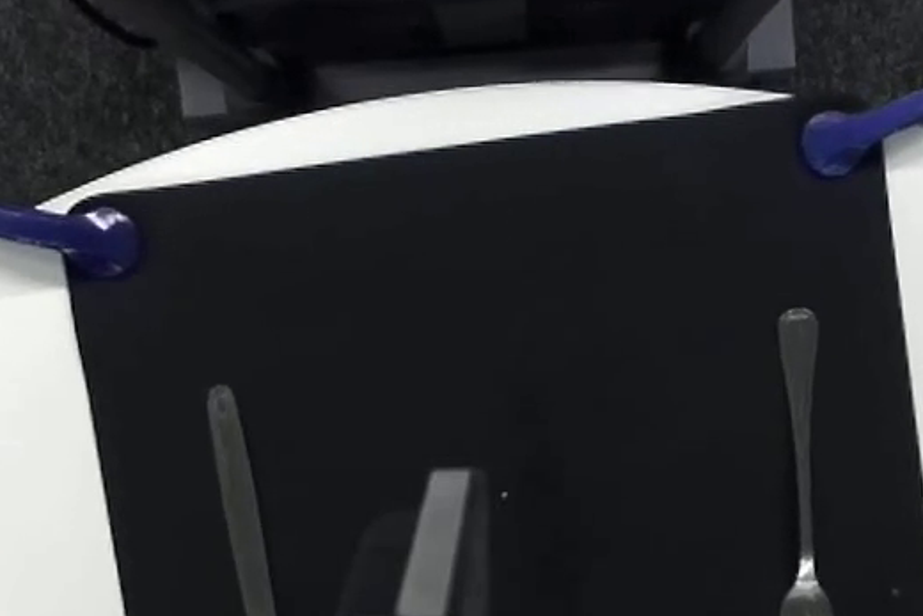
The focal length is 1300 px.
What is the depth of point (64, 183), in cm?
127.8
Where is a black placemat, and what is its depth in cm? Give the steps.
Position in the image: (494, 304)
Opposite edges: (114, 535), (914, 435)
Size in pixels = √((914 - 114)² + (535 - 435)²) = 806 px
Actual size ≈ 35.4 cm
Depth = focal length · actual size / size in pixels = 1300 · 35.4 / 806 = 57.1 cm
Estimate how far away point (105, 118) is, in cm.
127.7
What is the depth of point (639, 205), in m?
0.561
